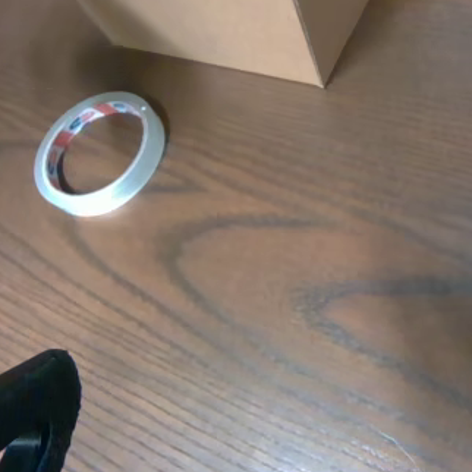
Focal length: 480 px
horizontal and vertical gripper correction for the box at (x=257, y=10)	left: 3.0 centimetres; up: 6.4 centimetres
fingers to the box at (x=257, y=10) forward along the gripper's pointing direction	22.5 centimetres
